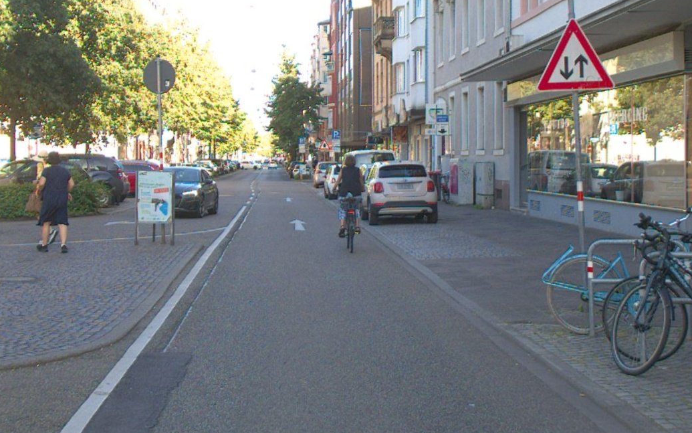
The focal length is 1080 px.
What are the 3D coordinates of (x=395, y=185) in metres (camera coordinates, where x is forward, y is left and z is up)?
(27.51, -1.26, 0.77)

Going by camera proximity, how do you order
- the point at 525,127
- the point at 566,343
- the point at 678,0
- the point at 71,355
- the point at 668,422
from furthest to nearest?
the point at 525,127 → the point at 678,0 → the point at 566,343 → the point at 71,355 → the point at 668,422

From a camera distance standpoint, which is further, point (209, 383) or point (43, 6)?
point (43, 6)

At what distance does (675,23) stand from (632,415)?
12369 mm

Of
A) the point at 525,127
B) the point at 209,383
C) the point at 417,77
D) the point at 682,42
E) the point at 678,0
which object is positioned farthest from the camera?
the point at 417,77

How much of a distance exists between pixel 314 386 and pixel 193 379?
91cm

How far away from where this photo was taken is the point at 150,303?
39.0 feet

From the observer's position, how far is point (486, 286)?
14.3 metres

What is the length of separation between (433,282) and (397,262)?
2.91 meters

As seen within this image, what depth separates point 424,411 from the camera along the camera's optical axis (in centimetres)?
706

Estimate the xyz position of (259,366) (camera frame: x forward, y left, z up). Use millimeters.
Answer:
(8477, 675, -1109)

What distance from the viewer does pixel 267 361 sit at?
8.62 m

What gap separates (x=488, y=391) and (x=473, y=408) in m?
0.64

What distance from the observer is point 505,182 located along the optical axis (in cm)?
3235

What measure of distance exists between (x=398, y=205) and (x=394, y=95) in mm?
29744

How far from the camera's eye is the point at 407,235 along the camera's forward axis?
2374cm

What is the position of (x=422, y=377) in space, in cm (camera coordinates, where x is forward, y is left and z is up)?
(813, -57, -114)

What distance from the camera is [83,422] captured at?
6.48m

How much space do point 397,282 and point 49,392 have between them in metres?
8.01

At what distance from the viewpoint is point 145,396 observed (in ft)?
23.7

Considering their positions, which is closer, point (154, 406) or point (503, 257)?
point (154, 406)

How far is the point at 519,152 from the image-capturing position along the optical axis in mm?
30884

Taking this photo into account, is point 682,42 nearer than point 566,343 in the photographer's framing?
No
